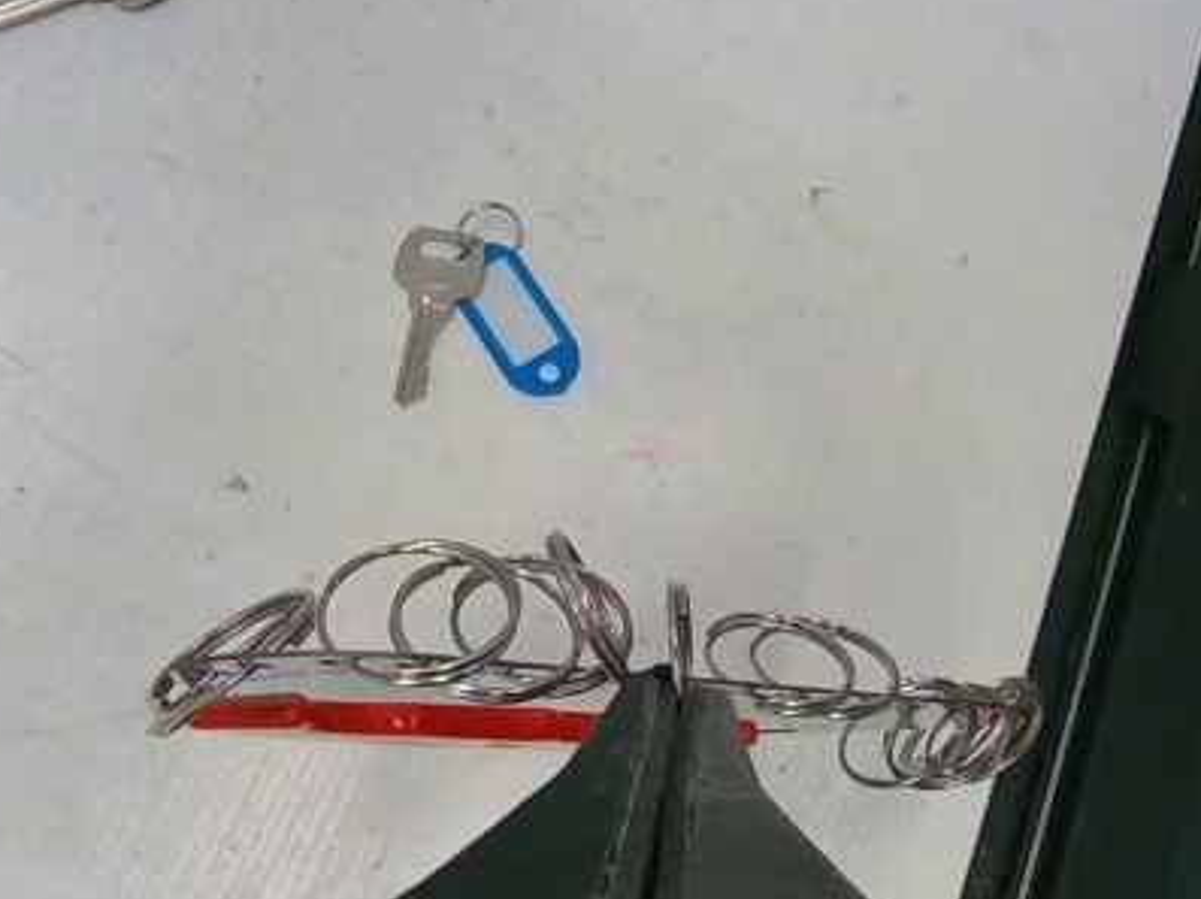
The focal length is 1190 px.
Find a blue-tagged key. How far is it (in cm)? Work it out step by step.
Position in the image: (515, 319)
Edges: (485, 274), (564, 393)
Apparent span = sqrt((564 - 485)^2 + (393 - 274)^2) = 143 px
Physical span ≈ 4.1 cm
Depth = focal length * physical span / apparent span = 1190 * 4.1 / 143 = 34.1 cm
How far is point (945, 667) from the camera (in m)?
0.340
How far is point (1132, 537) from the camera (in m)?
0.366
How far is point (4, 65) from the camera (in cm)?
32.2
